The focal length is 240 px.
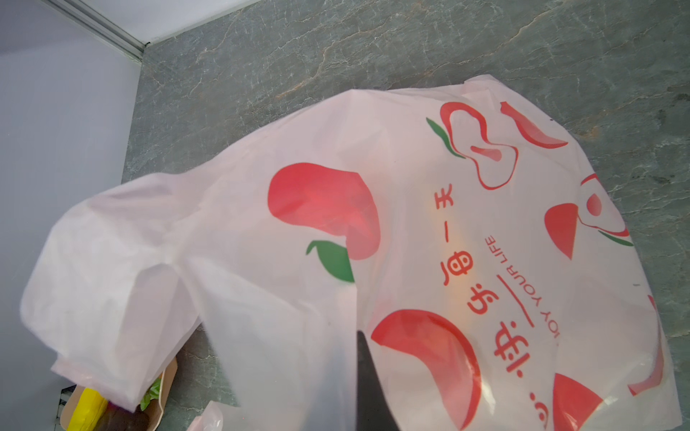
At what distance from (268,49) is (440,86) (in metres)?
0.304

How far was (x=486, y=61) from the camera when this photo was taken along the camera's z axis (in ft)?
0.943

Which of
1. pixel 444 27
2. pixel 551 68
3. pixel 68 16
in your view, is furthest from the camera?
pixel 68 16

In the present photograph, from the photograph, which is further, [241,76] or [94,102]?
[94,102]

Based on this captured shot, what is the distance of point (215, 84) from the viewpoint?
0.459 meters

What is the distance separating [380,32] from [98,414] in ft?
2.084

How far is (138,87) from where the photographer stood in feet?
1.843

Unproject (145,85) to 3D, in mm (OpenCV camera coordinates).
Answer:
(-464, -264, 552)

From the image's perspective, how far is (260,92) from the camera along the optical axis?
0.413m

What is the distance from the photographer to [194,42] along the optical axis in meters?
0.505

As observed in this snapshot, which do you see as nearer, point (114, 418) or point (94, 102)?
point (114, 418)

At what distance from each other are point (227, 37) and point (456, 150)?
522mm

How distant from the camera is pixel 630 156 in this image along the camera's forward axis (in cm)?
22.9

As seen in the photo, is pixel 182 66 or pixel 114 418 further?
pixel 182 66

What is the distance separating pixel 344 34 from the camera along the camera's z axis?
0.368 m

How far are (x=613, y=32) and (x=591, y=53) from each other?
26mm

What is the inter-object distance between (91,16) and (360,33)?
2.019ft

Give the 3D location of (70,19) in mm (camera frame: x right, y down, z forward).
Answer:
(-583, -370, 508)

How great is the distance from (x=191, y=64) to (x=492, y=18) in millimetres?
545

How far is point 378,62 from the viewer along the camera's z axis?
33.9 cm

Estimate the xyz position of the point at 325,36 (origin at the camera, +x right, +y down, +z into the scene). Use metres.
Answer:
(-0.037, -0.254, 0.380)

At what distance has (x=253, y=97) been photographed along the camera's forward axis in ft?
1.369

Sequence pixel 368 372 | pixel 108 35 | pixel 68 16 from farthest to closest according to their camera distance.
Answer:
pixel 108 35 > pixel 68 16 > pixel 368 372
